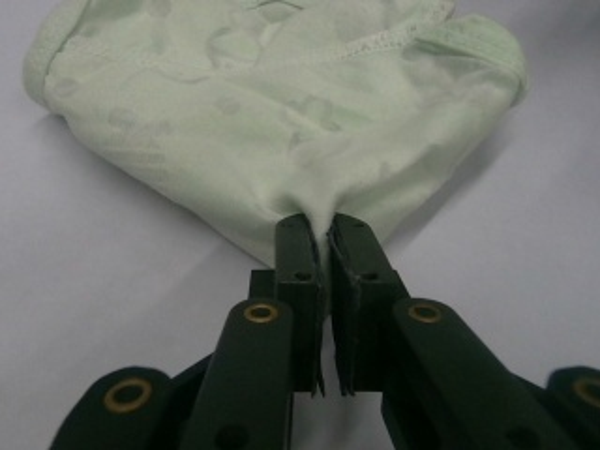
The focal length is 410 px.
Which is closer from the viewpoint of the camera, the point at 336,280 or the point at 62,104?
the point at 336,280

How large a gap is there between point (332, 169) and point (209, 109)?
37 millimetres

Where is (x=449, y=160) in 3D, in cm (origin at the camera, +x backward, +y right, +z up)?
(-10.6, 3.8, 1.7)

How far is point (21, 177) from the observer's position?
123mm

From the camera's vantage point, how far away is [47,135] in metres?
0.132

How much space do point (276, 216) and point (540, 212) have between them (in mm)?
93

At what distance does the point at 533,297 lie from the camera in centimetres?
12.0

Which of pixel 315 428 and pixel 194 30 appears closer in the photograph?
pixel 315 428

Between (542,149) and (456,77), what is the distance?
0.184ft

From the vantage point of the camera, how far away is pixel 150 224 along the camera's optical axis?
0.119 meters

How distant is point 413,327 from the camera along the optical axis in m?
0.064

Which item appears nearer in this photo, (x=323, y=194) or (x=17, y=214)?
(x=323, y=194)

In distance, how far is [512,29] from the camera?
187 millimetres

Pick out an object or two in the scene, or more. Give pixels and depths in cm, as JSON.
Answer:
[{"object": "cloth", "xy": [284, 104], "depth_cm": 11.4}]

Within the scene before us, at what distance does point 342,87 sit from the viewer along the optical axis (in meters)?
0.121

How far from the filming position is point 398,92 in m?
0.121

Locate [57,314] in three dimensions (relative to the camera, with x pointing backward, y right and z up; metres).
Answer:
(-0.103, -0.064, -0.023)

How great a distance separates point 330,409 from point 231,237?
51 mm
